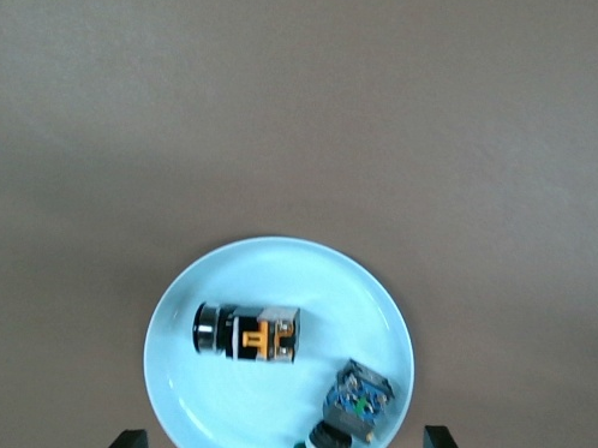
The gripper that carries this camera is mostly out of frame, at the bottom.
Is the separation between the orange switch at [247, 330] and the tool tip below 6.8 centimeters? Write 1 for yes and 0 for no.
0
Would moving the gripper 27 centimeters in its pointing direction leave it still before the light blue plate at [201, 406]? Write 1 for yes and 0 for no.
0
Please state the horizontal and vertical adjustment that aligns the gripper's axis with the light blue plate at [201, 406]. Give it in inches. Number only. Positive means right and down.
(-3.0, 2.3)
